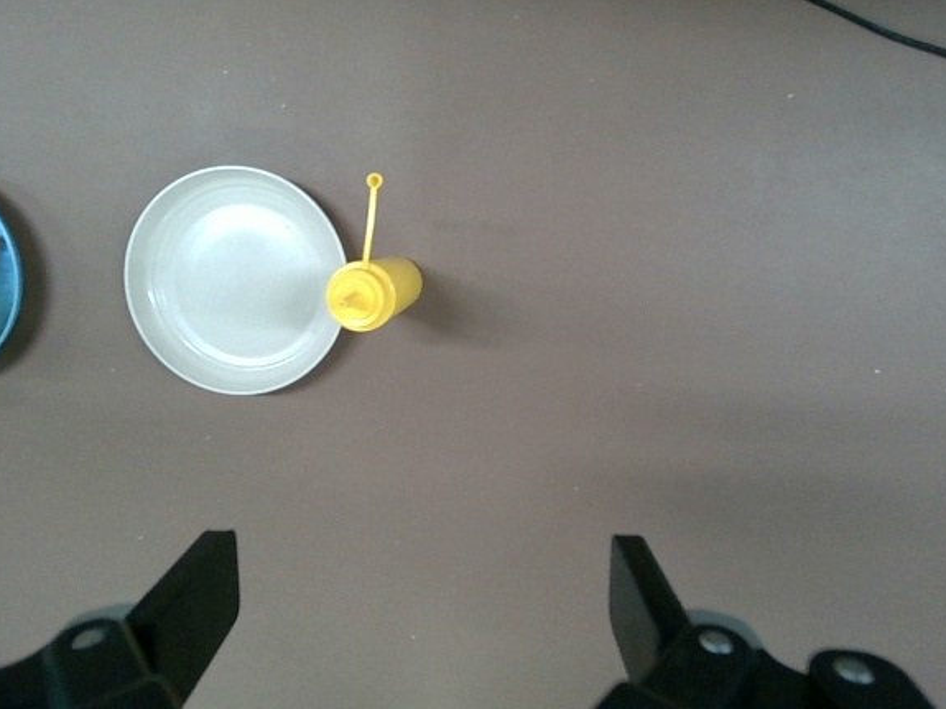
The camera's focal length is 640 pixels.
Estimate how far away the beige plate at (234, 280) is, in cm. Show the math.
Physical size ≈ 19.9 cm
Opposite edges: (234, 166), (234, 393)
Size in pixels = 393 - 166 = 227 px
Distance = focal length * physical size / size in pixels = 640 * 19.9 / 227 = 56.1 cm
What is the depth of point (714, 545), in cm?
57.7
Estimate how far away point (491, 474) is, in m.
0.581
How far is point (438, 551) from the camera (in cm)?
59.3
